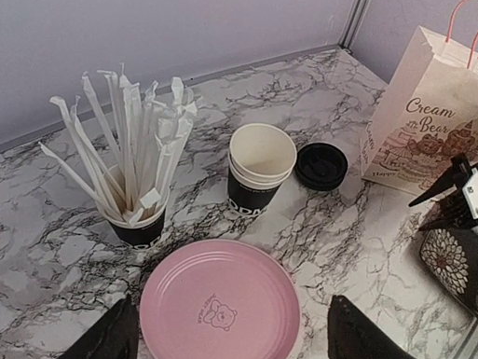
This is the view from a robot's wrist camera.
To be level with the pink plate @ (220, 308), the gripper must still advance 18.9 cm.
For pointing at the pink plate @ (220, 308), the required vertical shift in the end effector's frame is down.
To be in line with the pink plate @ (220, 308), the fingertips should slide 1.3 cm to the left.
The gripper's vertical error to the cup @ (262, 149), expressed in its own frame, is 9.0 cm down.
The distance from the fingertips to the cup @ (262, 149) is 34.6 cm.
